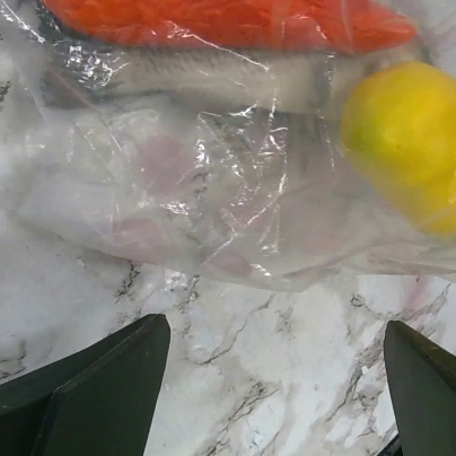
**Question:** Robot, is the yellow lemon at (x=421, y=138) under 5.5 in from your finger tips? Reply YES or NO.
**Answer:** YES

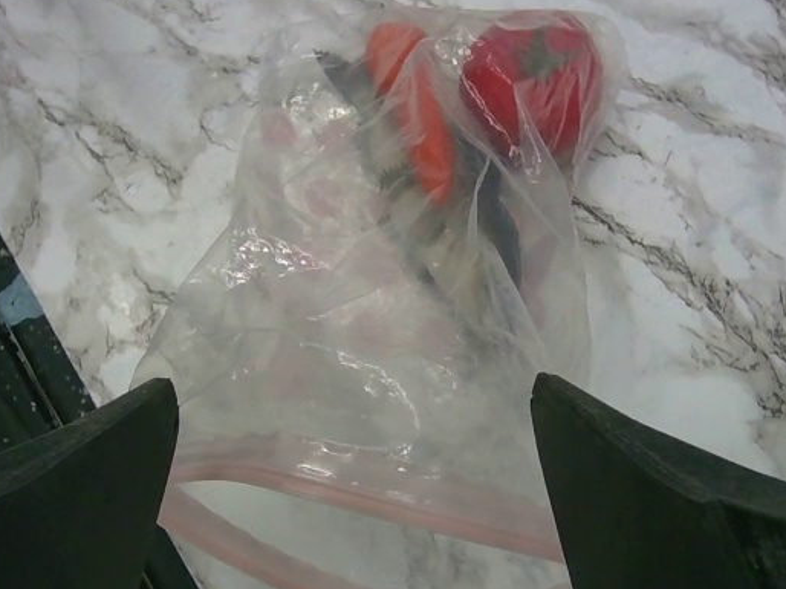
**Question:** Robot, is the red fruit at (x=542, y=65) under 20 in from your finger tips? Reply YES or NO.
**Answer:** YES

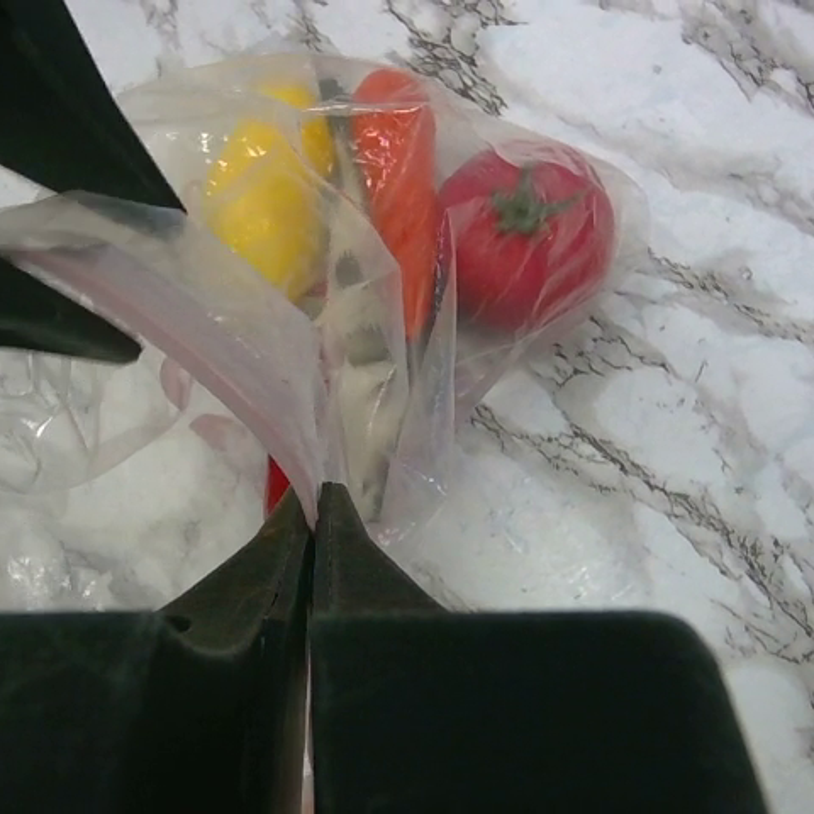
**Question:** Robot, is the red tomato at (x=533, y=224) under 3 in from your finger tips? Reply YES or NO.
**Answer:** NO

